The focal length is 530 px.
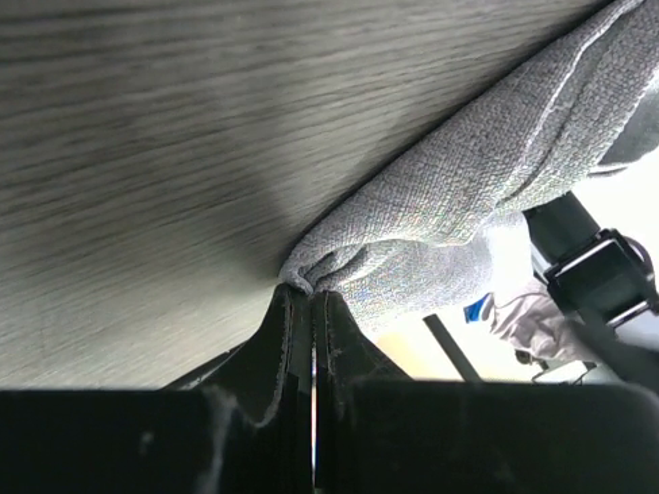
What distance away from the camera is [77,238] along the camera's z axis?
64 mm

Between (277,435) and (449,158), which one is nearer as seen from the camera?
(277,435)

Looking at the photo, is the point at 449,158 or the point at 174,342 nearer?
the point at 449,158

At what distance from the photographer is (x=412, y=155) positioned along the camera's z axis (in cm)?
11.4

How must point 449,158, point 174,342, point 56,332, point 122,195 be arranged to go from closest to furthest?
point 122,195
point 56,332
point 449,158
point 174,342

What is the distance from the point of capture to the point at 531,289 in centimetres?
92.4

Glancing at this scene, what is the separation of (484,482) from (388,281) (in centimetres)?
14.2

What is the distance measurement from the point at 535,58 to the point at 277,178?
61 mm

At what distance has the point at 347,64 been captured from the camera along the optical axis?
2.57 inches

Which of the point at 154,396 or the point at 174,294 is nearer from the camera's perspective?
the point at 154,396

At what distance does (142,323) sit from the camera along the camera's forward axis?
116mm

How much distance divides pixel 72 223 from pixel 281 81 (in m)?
0.029

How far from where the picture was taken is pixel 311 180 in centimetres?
9.7

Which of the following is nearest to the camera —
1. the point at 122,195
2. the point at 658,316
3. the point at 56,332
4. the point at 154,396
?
the point at 154,396

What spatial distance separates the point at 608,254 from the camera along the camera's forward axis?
1.634 feet

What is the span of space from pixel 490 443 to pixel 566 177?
11.7 centimetres

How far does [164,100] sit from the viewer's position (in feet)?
0.164

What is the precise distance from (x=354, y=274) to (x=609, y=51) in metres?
0.079

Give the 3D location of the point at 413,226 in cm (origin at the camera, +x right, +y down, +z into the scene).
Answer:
(1.9, -0.5, 12.1)

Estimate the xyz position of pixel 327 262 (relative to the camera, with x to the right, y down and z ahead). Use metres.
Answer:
(-0.001, 0.004, 0.135)

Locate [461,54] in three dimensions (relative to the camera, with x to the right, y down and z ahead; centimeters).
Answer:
(2.1, -3.1, 8.5)

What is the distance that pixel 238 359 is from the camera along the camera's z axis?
89mm

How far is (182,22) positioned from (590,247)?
20.99 inches
